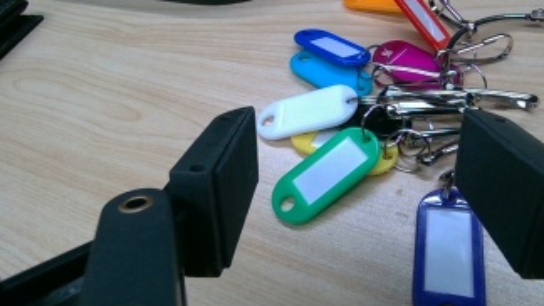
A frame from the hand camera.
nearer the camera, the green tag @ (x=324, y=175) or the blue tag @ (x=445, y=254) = The blue tag
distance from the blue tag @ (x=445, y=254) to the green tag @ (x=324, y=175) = 5.0 centimeters
